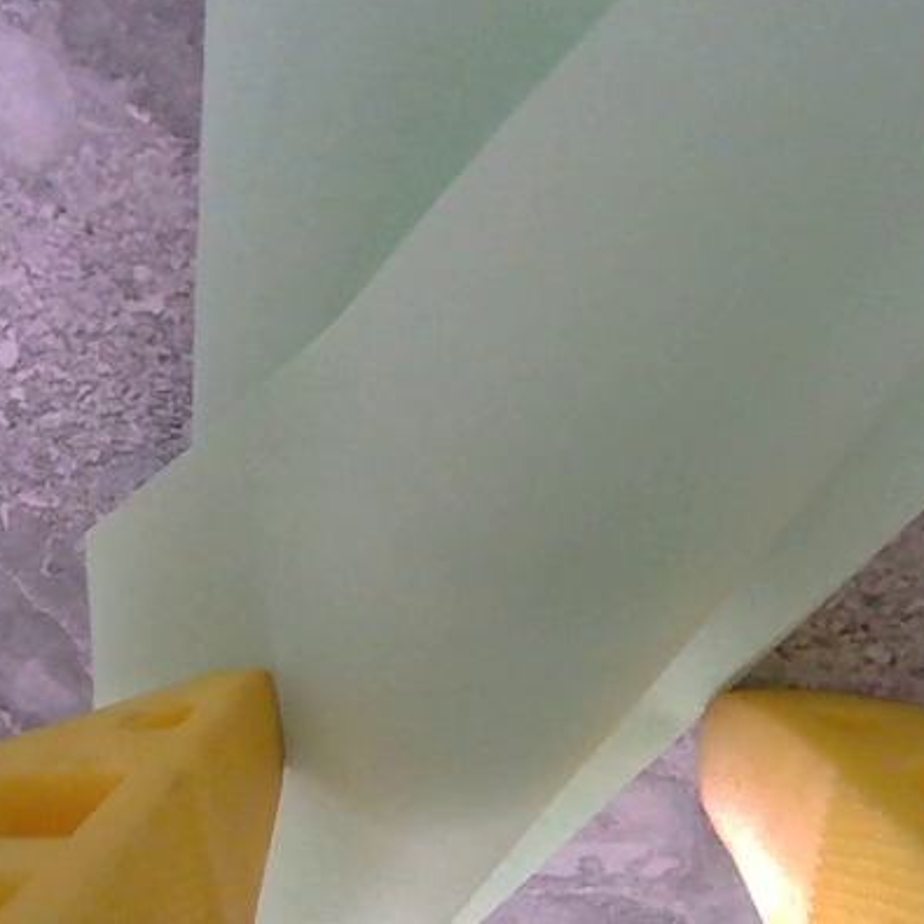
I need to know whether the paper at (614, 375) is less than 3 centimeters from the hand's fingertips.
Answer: No
